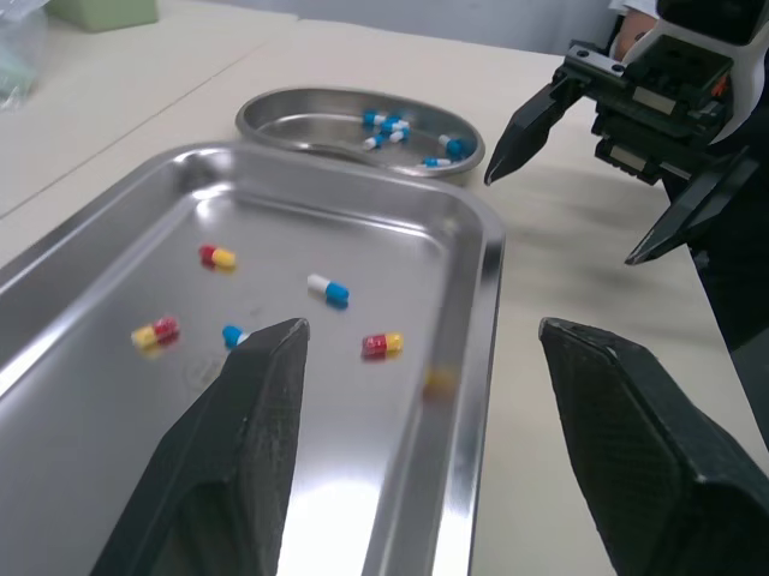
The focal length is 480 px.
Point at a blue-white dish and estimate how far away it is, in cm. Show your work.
Position in the image: (302, 127)
Endpoints: (246, 103), (485, 153)
Size in pixels = sqrt((485 - 246)^2 + (153 - 103)^2) = 244 px
Actual size: about 17.8 cm
Depth = focal length * actual size / size in pixels = 480 * 17.8 / 244 = 35.0 cm
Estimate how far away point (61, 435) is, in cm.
17.2
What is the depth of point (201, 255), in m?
0.248
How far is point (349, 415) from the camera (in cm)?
18.6
